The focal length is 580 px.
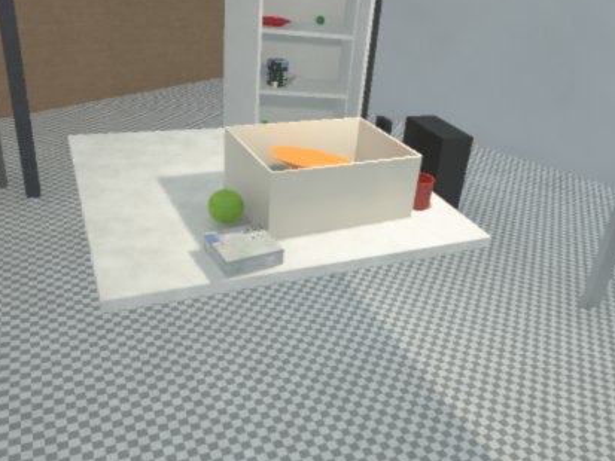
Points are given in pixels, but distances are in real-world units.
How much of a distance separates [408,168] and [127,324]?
145.0 cm

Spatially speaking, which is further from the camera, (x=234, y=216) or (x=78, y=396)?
(x=78, y=396)

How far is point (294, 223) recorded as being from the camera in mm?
1334

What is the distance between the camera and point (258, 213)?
1.352 metres

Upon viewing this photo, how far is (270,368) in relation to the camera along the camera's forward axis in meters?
2.200

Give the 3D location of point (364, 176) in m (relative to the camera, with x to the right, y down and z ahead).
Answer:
(0.134, -0.129, 1.360)

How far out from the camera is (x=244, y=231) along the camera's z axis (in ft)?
4.205

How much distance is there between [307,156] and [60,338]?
1327 mm

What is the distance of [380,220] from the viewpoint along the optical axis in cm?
145.1

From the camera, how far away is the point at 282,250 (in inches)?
48.34

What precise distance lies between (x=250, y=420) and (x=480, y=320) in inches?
44.90

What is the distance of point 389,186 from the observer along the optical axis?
141.0cm

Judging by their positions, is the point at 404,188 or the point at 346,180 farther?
the point at 404,188

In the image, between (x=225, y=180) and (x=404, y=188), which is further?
(x=225, y=180)

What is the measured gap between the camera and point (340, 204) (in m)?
1.368

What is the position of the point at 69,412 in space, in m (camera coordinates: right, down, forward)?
(-0.769, 0.590, 1.959)

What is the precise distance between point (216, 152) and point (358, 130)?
1.433 ft
